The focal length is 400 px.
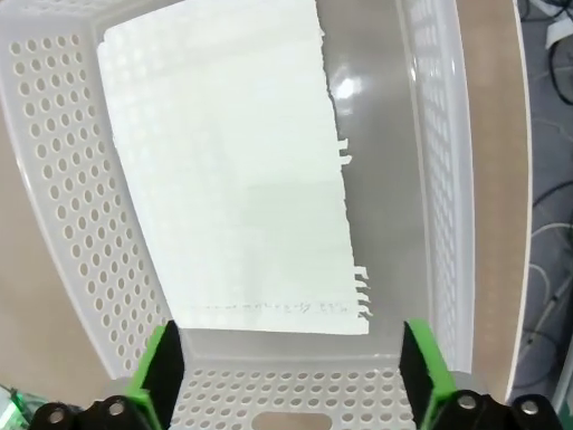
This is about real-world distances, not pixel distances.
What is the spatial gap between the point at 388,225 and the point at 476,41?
0.371ft

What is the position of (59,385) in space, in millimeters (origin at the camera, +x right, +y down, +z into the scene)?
(-268, 198, 394)

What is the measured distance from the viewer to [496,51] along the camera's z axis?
6.98 inches

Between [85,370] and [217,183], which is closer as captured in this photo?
[217,183]

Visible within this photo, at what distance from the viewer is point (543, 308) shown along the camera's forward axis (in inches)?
43.16

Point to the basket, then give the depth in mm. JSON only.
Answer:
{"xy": [43, 144], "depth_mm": 191}

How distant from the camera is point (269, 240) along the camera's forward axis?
0.247 meters

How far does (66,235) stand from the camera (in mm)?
205

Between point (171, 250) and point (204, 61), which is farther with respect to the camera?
point (171, 250)

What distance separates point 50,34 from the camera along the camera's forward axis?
7.44 inches

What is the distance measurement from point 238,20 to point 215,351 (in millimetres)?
232

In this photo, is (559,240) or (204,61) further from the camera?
(559,240)

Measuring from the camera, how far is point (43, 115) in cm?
19.0

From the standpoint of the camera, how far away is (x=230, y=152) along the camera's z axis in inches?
9.04

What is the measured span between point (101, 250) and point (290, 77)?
151 millimetres

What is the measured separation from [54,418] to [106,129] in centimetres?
20.1

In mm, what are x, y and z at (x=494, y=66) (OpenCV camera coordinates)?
(107, -77, 181)

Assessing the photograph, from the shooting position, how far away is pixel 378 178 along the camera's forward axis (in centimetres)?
21.8
